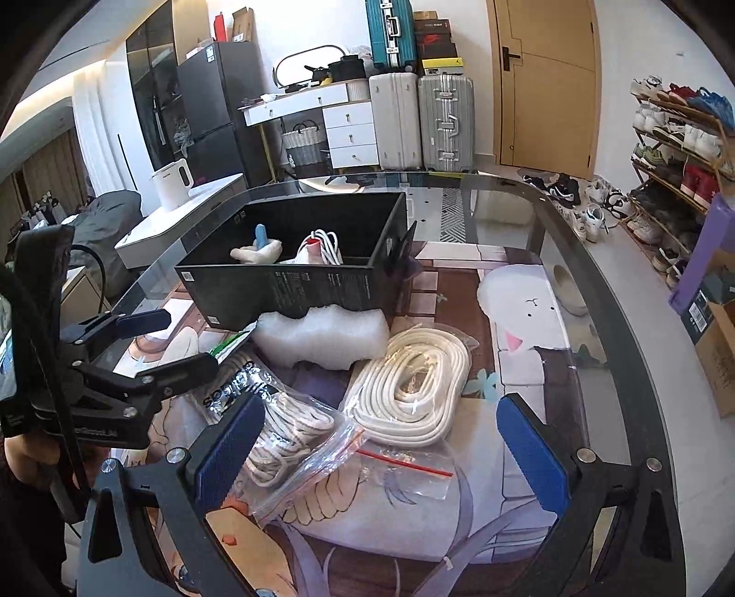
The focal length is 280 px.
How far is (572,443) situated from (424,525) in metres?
0.104

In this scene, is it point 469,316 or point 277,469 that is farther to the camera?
point 469,316

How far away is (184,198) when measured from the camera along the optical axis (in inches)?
40.45

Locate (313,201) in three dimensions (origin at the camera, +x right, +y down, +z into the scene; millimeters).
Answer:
(-66, -113, 252)

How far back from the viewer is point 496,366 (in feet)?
0.607

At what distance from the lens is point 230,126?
5.178 ft

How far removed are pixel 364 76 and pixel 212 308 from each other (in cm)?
197.0

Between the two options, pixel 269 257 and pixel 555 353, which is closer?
pixel 555 353

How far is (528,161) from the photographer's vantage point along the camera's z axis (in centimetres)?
185.9

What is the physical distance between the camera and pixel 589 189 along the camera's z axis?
1403mm

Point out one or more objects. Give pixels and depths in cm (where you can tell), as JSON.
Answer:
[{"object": "glass table", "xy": [597, 322]}, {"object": "shoe rack", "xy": [680, 152]}, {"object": "black box", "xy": [294, 285], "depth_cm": 17.2}]

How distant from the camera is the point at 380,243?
16.8 centimetres

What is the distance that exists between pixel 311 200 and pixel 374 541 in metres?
0.276

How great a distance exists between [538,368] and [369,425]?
12.5 centimetres

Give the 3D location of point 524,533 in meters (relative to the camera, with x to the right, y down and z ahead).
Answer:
(0.077, 0.117, 0.104)

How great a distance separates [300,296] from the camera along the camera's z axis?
178 mm

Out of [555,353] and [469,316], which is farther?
[469,316]

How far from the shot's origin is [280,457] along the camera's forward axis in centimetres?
12.9
